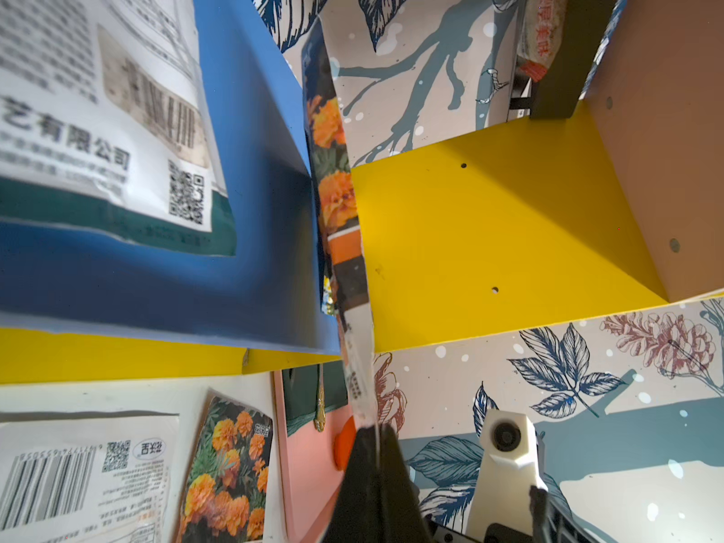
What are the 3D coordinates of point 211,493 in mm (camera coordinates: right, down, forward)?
(-127, 176, 269)

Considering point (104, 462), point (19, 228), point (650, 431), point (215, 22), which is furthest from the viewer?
point (650, 431)

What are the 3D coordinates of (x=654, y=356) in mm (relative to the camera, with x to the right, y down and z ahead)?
(538, 146, 539)

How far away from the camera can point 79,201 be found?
68 mm

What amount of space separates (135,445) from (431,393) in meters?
0.542

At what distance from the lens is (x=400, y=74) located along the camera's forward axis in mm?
437

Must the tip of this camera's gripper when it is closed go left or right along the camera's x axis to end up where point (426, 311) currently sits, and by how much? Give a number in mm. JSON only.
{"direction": "right", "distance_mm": 58}

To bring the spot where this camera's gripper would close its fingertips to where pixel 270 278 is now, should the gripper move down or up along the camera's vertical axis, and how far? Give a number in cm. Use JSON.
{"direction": "up", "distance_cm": 4.6}

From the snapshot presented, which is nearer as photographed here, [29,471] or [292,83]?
[29,471]

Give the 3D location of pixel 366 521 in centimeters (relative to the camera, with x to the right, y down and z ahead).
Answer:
(0.1, 4.8, 6.3)

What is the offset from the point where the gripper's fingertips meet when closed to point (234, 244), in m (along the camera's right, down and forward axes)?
(-0.056, -0.059, 0.031)

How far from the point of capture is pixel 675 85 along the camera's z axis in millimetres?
193

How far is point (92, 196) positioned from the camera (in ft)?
0.232

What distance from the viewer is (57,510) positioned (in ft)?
0.563

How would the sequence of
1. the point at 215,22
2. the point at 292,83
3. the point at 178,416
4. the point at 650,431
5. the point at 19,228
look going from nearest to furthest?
the point at 19,228
the point at 215,22
the point at 292,83
the point at 178,416
the point at 650,431

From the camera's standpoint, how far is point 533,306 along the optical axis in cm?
26.3

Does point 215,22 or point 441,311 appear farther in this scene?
point 441,311

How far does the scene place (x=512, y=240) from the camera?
281 mm

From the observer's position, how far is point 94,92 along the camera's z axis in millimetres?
73

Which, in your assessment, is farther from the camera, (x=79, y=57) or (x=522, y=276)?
(x=522, y=276)

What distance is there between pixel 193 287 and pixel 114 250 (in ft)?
0.088

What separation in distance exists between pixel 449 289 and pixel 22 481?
295 millimetres

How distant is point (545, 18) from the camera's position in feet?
0.590

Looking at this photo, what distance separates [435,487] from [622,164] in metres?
0.594

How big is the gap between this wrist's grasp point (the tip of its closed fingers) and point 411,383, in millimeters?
607

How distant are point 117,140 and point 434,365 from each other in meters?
0.662
